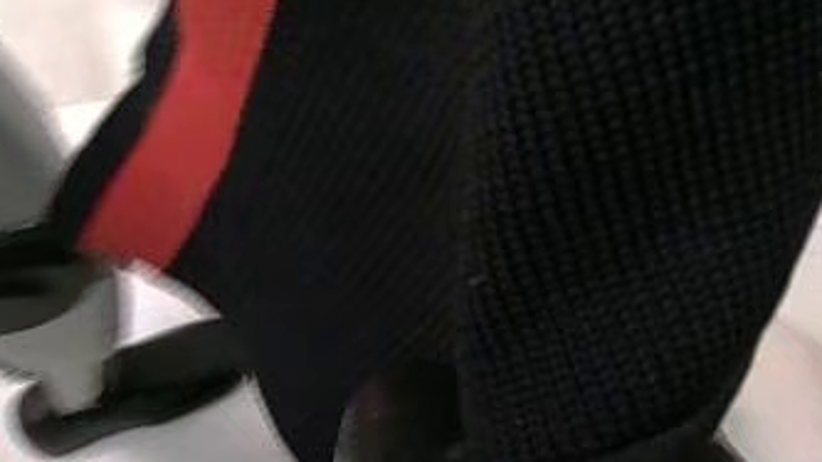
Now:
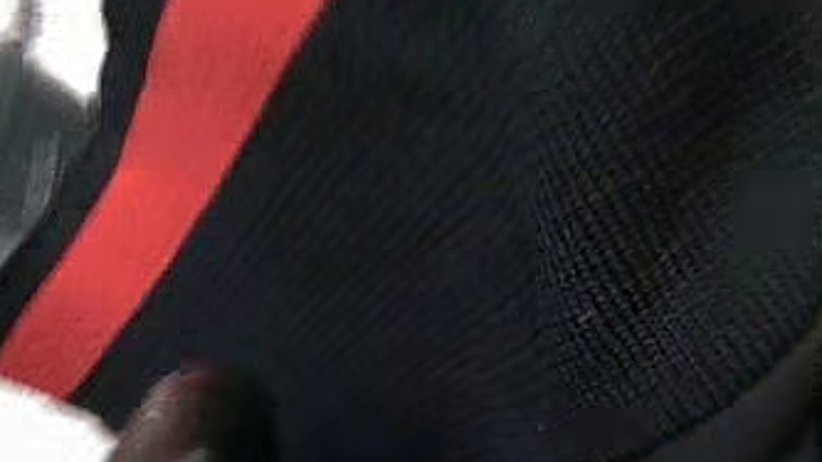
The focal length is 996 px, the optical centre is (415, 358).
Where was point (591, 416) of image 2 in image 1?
moved
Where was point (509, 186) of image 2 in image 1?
moved
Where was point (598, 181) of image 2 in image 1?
moved
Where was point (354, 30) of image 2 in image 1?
moved
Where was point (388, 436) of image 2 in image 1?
on the gripper
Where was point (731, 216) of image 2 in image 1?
moved
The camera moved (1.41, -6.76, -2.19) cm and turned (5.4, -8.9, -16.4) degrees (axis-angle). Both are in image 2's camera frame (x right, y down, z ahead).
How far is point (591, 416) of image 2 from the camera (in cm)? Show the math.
Match in image 1: it moved, so can't triangulate
Estimated depth ≈ 8.1 cm
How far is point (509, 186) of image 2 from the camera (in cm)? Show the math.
Match in image 1: it moved, so can't triangulate
Estimated depth ≈ 8.1 cm
